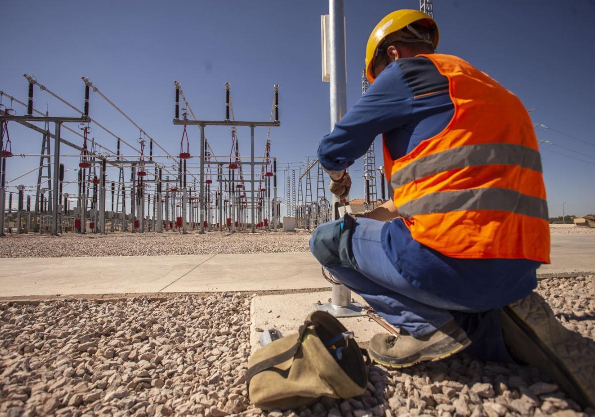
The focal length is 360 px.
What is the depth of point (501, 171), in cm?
92.3
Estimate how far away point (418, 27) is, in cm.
129.1
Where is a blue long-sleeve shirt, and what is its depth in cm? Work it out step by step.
Location: (403, 130)
Endpoints: (375, 80), (480, 309)
Span in pixels = √((480 - 375)² + (309 - 80)²) = 252 px
Real span ≈ 71.0 cm
Distance from the camera = focal length × real span / span in pixels = 360 × 71.0 / 252 = 101.4 cm
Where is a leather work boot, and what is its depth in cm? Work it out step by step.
Location: (417, 346)
Endpoints: (369, 353), (468, 339)
Span in pixels = √((468 - 369)² + (353 - 339)²) = 100 px
Real span ≈ 31.1 cm
Distance from the camera = focal length × real span / span in pixels = 360 × 31.1 / 100 = 112.0 cm
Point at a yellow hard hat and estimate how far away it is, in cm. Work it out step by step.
Location: (392, 27)
Endpoints: (366, 51), (423, 12)
Span in pixels = √((423 - 366)² + (51 - 12)²) = 69 px
Real span ≈ 24.5 cm
Distance from the camera = focal length × real span / span in pixels = 360 × 24.5 / 69 = 127.8 cm
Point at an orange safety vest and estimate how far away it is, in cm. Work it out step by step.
Location: (475, 175)
Endpoints: (460, 59), (484, 257)
Span in pixels = √((484 - 460)² + (257 - 59)²) = 199 px
Real span ≈ 51.5 cm
Distance from the camera = focal length × real span / span in pixels = 360 × 51.5 / 199 = 93.2 cm
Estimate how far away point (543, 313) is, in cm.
104.2
